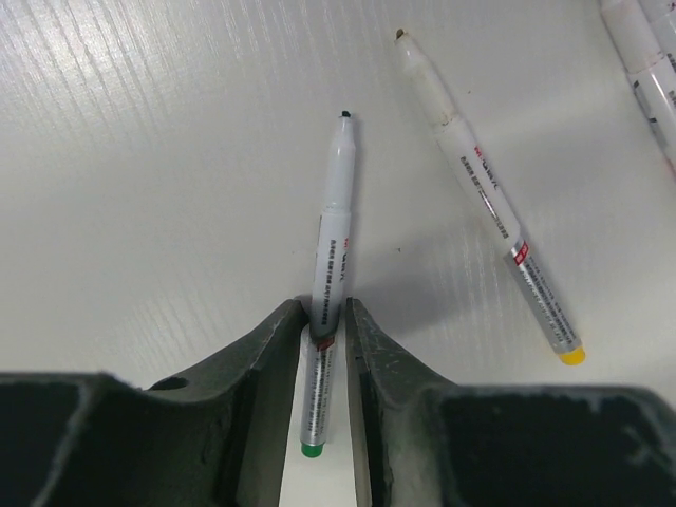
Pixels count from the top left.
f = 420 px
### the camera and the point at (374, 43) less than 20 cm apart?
Yes

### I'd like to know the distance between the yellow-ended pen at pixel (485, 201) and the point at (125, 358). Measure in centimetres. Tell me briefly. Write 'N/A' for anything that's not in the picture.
Just about 13.8 cm.

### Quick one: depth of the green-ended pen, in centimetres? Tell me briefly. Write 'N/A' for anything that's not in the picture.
The depth is 12.9 cm.

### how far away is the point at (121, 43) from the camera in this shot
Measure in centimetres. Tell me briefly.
Looks like 11.6 cm.

